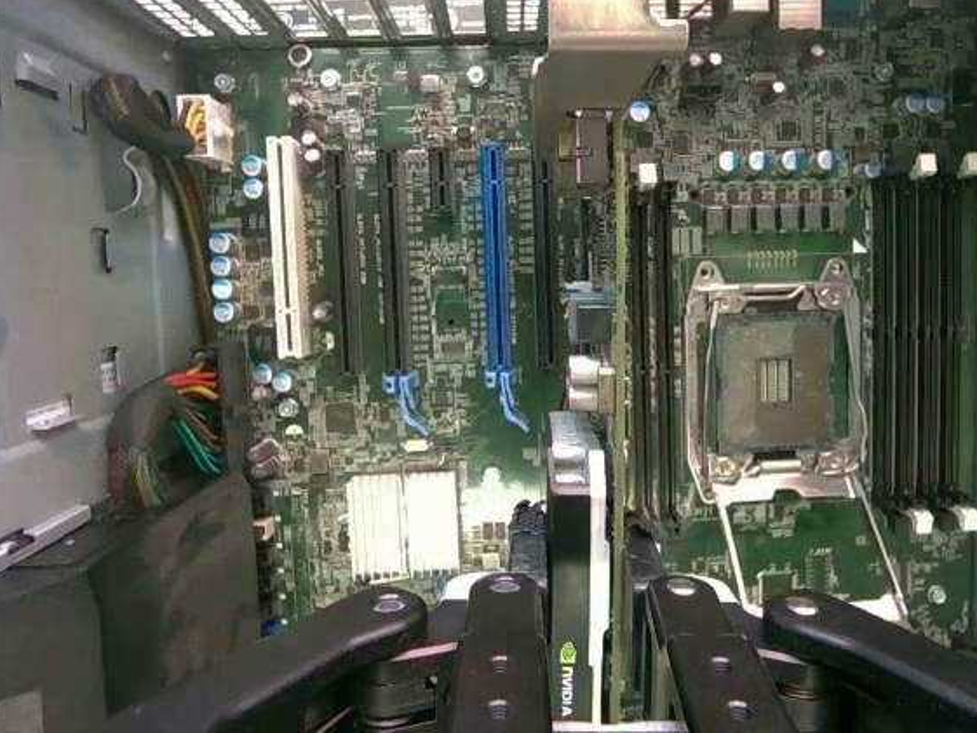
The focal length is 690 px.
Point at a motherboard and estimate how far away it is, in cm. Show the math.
Location: (411, 270)
Endpoints: (219, 316), (971, 318)
Apparent size = √((971 − 219)² + (318 − 316)²) = 752 px
Physical size ≈ 31.4 cm
Depth = focal length × physical size ÷ apparent size = 690 × 31.4 ÷ 752 = 28.8 cm
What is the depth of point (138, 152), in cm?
23.1
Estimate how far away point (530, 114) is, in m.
0.28
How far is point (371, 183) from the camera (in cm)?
27.7
